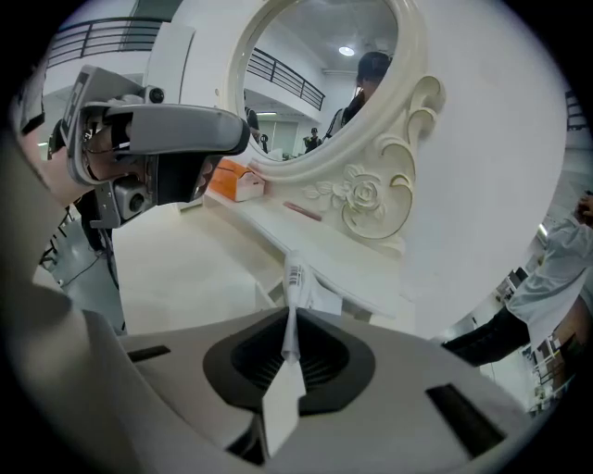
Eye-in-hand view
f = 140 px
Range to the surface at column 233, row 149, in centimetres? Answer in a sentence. Looking through the camera, the surface at column 233, row 149 is about 8.0 centimetres away.
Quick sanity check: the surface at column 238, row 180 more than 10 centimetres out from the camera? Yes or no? yes
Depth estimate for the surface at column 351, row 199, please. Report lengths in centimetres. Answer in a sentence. The surface at column 351, row 199 sits 22.9 centimetres from the camera.
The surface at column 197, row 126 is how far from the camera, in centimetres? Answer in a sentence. In camera coordinates, the surface at column 197, row 126 has a depth of 5.7 centimetres.
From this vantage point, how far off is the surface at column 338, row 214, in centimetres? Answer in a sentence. The depth of the surface at column 338, row 214 is 27.1 centimetres.
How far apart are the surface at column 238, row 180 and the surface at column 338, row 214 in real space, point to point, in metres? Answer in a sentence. Taking depth into account, the surface at column 238, row 180 and the surface at column 338, row 214 are 0.227 metres apart.
